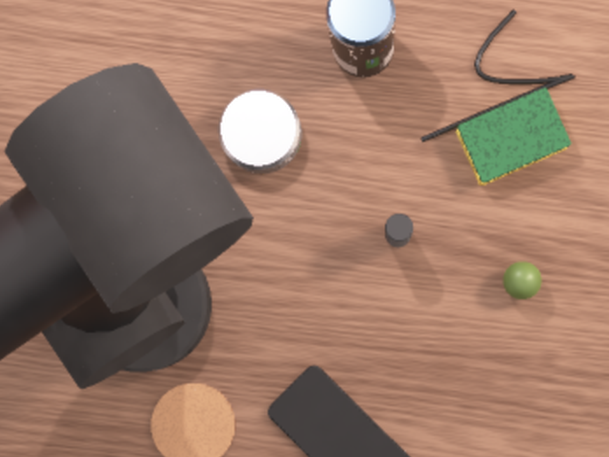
Input: Roughly how far is the spot at pixel <594, 310> from the spot at pixel <58, 335> in the actual scene, in mm?
Output: Somewhere around 542 mm.
Input: I'd like the distance from the camera to the sponge seen at <513, 137>. Use mm.
Output: Somewhere near 991 mm.
Input: Which is farther away in this picture, the spot at pixel <151, 184> or the can seen at <361, 27>?
Output: Probably the can seen at <361, 27>.
Input: What depth does the camera see the spot at pixel <594, 310> at, in mm?
Output: It's about 993 mm away.
